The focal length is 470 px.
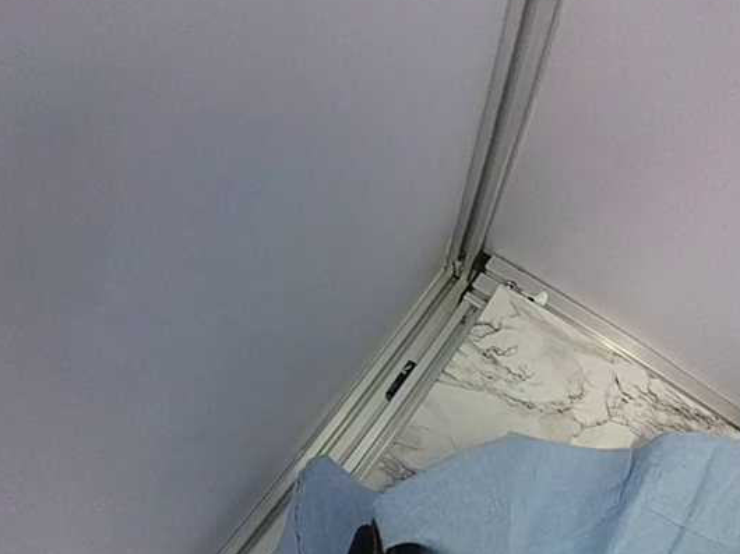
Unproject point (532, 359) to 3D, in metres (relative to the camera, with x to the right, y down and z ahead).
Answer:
(0.153, 0.077, 0.421)

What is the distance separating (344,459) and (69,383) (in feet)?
0.94

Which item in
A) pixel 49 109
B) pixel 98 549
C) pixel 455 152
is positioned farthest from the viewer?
pixel 455 152

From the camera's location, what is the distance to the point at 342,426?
402 millimetres

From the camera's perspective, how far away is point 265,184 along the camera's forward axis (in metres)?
0.17

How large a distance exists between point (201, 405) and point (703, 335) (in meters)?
0.44

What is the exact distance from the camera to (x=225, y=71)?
0.416 feet

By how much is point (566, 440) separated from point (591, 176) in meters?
0.23

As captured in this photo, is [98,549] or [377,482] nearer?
[98,549]

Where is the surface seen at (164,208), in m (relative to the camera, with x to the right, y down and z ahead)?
(-0.064, -0.022, 0.135)

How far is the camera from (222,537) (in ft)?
1.07

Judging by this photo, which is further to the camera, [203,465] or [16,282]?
[203,465]

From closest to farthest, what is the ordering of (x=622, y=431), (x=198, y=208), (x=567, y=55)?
(x=198, y=208) < (x=567, y=55) < (x=622, y=431)

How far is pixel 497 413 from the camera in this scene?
39.3 centimetres

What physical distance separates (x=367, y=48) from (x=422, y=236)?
0.22m

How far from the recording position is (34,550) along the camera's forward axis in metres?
0.14

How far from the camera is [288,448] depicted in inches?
14.46

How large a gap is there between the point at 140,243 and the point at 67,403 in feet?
0.20

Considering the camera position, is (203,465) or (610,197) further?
(610,197)

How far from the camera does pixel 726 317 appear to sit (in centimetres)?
34.5

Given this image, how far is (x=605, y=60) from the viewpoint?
0.28 metres

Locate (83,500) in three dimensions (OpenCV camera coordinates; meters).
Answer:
(-0.123, 0.093, 0.159)

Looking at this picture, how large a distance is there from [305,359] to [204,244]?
157mm
